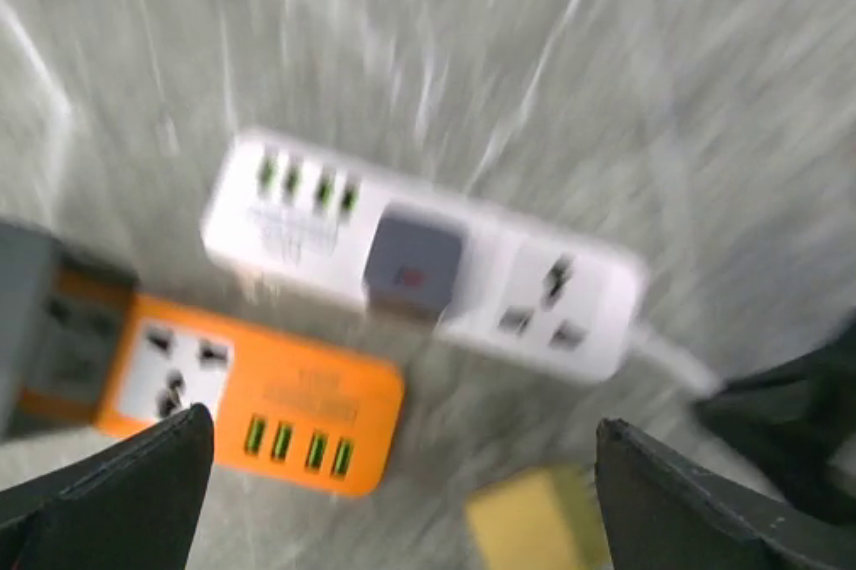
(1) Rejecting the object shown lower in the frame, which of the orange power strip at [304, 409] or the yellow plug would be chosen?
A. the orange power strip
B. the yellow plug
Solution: A
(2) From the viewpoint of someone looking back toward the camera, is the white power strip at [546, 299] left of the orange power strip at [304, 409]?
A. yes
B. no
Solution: A
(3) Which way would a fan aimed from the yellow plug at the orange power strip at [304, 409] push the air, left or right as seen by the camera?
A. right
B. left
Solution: B
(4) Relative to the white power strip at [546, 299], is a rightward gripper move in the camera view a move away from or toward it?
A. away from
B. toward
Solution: B
